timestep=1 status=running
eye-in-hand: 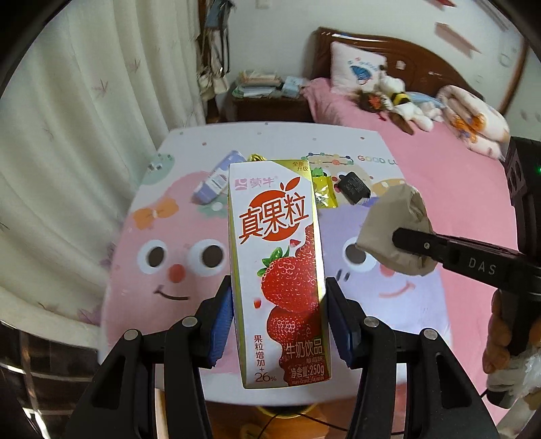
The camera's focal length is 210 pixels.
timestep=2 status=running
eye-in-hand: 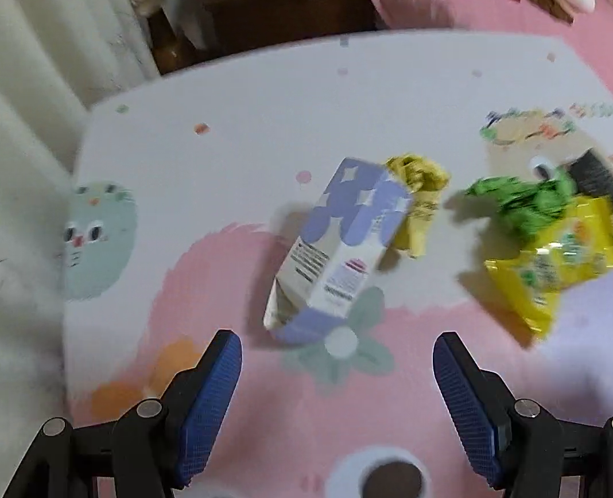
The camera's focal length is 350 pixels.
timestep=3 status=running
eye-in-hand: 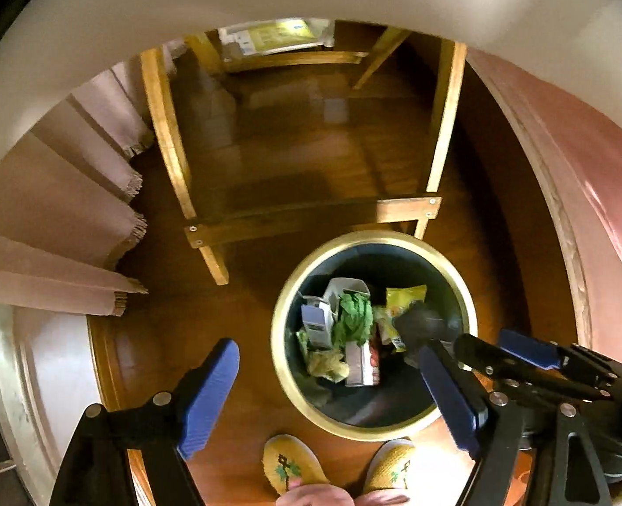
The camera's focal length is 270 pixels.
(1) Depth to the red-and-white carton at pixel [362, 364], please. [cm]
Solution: 39.7
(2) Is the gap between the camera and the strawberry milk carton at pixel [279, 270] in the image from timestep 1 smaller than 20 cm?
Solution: yes
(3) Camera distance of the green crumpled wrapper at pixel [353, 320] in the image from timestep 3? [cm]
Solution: 40.8
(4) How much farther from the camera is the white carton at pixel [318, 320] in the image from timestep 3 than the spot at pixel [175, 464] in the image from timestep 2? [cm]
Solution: 31.7
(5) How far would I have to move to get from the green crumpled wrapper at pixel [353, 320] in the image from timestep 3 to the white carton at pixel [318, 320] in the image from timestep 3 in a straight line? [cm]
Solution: 6.1
